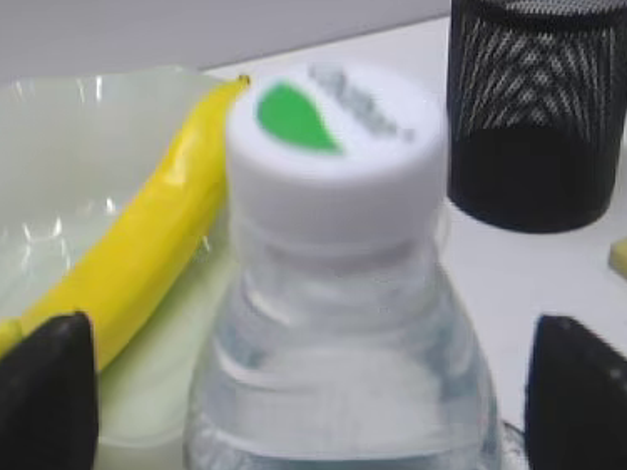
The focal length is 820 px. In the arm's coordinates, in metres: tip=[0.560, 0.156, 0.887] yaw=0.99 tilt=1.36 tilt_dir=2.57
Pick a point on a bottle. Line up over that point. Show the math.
Bottle: pixel (358, 387)
Going straight down, the gripper lands at: (305, 367)
Gap right in the picture ≈ 0.008 m
Gap up in the picture ≈ -0.001 m
Picture right, in the arm's axes = (cos(yaw), sin(yaw)) = (cos(0.99), sin(0.99)) = (0.549, 0.836)
Picture up, in the arm's axes = (-sin(yaw), cos(yaw)) = (-0.836, 0.549)
Move = gap right × picture right + gap up × picture up = 0.008 × (0.549, 0.836) + (-0.001) × (-0.836, 0.549) = (0.005, 0.006) m
New position = tip + move = (0.560, 0.156) + (0.005, 0.006) = (0.565, 0.162) m
Length of the move = √(0.005² + 0.006²) = 0.008 m
Already lined up (within 0.02 m)? 0.008 < 0.02, so yes
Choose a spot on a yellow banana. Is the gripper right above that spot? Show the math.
Yellow banana: pixel (127, 273)
Going straight down, the gripper lands at: (305, 367)
Gap right in the picture ≈ -0.063 m
Gap up in the picture ≈ 0.137 m
Picture right, in the arm's axes = (cos(yaw), sin(yaw)) = (cos(0.99), sin(0.99)) = (0.549, 0.836)
Picture up, in the arm's axes = (-sin(yaw), cos(yaw)) = (-0.836, 0.549)
Move = gap right × picture right + gap up × picture up = -0.063 × (0.549, 0.836) + 0.137 × (-0.836, 0.549) = (-0.149, 0.023) m
New position = tip + move = (0.560, 0.156) + (-0.149, 0.023) = (0.411, 0.179) m
Length of the move = √((-0.149)² + 0.023²) = 0.151 m
Lined up (within 0.02 m)? 0.151 ≥ 0.02, so no
